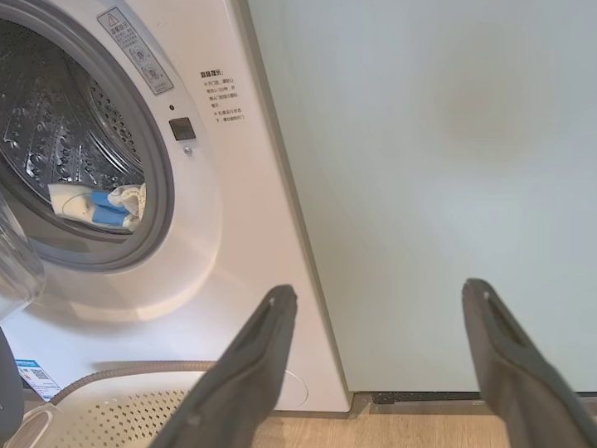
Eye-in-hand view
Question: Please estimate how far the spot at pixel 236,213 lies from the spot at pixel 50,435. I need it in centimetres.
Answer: The distance is about 44.4 centimetres.

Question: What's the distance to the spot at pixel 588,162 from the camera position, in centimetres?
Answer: It's about 33.0 centimetres away.

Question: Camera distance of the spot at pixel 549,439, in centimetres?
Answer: 6.0 centimetres.

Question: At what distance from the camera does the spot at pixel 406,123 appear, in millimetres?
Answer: 359 millimetres, roughly.

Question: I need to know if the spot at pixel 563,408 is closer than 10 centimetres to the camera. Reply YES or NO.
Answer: YES

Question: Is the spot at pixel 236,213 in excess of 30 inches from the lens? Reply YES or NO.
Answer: NO

